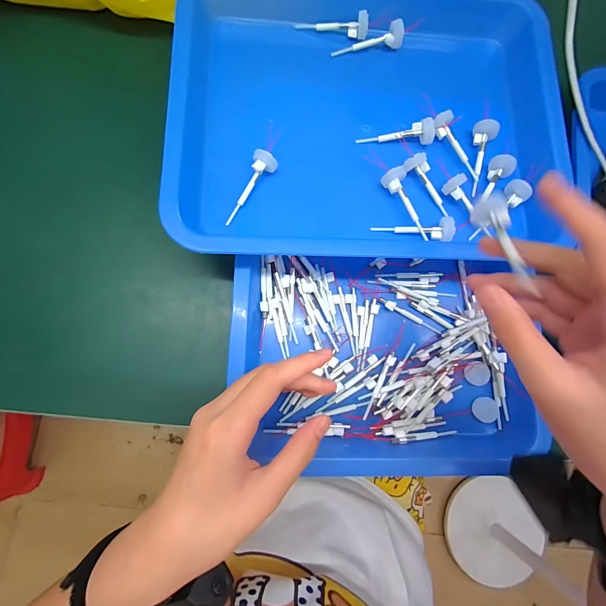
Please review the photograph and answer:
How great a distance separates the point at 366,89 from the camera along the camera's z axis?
299mm

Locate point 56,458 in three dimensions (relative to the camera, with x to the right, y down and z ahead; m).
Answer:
(-0.750, 0.472, 0.962)

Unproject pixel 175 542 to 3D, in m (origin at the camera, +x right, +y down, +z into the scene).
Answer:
(-0.068, 0.127, 0.168)

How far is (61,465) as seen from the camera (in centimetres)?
96.5

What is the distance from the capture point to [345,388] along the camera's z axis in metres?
0.28

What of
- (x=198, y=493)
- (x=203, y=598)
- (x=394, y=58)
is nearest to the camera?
(x=198, y=493)

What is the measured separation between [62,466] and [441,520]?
1167 mm

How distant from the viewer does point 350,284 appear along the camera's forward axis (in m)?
0.29

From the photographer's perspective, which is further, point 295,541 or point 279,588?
point 295,541

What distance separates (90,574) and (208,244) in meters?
0.23

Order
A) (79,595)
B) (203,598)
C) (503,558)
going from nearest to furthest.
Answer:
(79,595), (203,598), (503,558)

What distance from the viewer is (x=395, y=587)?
36.5 cm

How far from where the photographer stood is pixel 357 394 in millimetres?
274

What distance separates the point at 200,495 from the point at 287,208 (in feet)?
0.70

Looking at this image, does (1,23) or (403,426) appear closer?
(403,426)

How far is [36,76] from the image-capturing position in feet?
1.15

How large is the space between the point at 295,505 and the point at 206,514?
26.1 cm

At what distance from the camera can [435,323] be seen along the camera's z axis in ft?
0.96

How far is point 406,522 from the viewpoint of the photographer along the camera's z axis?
43.6cm

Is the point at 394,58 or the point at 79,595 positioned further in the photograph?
the point at 394,58

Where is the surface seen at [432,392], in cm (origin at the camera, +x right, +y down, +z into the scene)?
(11.2, 7.7, 27.2)

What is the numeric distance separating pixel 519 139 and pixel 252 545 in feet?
1.65

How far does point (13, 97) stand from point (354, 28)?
1.208 feet
